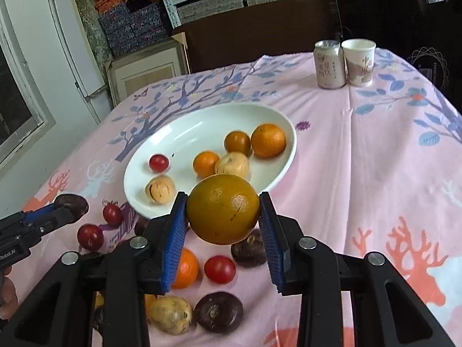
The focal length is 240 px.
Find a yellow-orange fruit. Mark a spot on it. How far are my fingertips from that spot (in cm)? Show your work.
Where the fingertips would meet: at (226, 204), depth ≈ 12.9 cm
Yellow-orange fruit: at (223, 209), depth ≈ 10.4 cm
Forward = object depth - fingertip depth = 10.4 - 12.9 = -2.5 cm
Right of the fingertips ≈ -0.2 cm
Down from the fingertips ≈ -0.4 cm
Total distance = sqrt(forward^2 + right^2 + down^2) = sqrt((-2.5)^2 + (-0.2)^2 + (-0.4)^2) = 2.5 cm
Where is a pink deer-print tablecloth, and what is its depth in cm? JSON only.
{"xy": [414, 184], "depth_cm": 20.0}
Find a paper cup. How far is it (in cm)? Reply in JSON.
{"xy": [359, 61], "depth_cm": 38.3}
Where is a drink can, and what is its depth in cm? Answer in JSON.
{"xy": [328, 69], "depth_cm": 42.2}
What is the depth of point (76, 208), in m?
0.209
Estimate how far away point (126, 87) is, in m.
1.477
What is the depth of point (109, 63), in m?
1.462
